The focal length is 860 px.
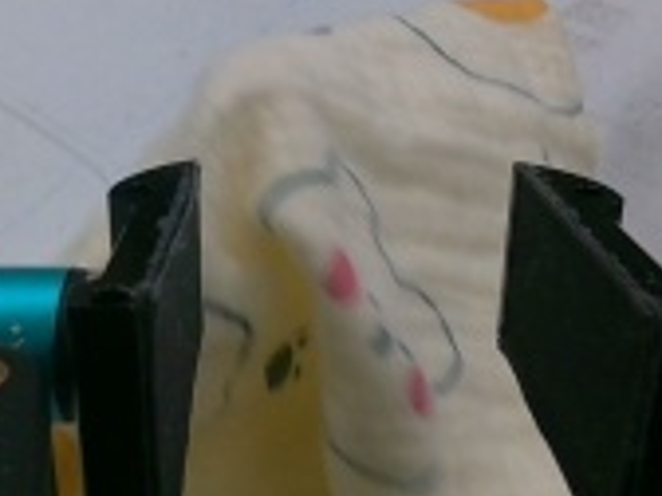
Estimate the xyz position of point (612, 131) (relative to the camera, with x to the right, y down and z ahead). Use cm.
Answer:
(9.7, -4.1, 30.3)

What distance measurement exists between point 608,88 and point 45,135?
0.202 meters

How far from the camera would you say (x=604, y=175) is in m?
0.286

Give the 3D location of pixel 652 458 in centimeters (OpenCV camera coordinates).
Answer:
(2.7, 1.7, 7.4)

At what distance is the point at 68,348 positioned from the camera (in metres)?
0.074

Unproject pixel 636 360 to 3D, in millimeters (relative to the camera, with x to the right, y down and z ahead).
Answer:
(25, 9, 73)

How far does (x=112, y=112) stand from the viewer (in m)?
0.265

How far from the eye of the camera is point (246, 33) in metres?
0.304

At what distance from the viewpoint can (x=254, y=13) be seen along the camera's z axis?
31.2 centimetres

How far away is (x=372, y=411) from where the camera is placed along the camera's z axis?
10.5cm

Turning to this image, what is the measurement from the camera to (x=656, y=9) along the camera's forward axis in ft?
1.192

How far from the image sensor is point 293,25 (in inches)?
12.23

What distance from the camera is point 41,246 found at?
22.7 cm
